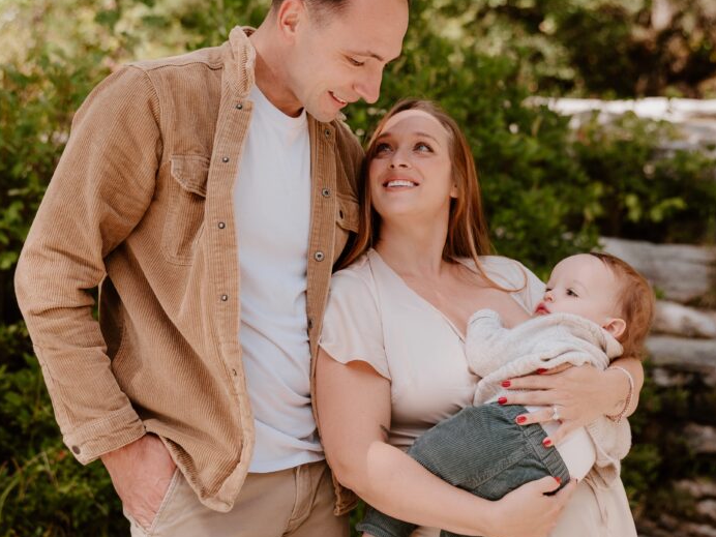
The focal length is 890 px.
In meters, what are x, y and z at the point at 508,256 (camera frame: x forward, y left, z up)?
(3.68, -0.62, 0.05)

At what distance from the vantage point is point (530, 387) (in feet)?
6.84

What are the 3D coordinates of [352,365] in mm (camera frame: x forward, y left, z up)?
(2098, 14, -227)

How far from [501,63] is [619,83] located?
9.34m

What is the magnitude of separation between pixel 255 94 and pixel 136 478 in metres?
0.91

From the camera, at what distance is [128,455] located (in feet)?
6.43

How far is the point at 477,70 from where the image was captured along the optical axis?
401 centimetres

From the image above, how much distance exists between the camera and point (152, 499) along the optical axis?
6.47 ft

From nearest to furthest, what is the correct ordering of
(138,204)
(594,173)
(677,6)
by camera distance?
(138,204) < (594,173) < (677,6)

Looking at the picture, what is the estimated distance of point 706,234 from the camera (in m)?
6.34

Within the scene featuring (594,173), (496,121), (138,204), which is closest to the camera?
(138,204)

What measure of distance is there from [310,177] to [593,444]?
0.93m

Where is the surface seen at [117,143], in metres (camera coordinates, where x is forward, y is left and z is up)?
(1.85, 0.50, 0.26)

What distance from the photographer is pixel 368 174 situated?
2.39 metres

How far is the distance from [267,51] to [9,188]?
79.9 inches

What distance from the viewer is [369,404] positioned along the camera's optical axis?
2.09 metres

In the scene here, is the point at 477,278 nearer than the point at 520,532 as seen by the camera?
No

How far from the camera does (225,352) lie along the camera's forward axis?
190 cm

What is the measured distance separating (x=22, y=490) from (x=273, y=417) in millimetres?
1711

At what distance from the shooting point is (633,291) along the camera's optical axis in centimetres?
239

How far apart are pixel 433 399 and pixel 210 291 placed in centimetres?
62

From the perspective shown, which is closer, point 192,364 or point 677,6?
point 192,364

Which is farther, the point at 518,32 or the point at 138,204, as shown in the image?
the point at 518,32
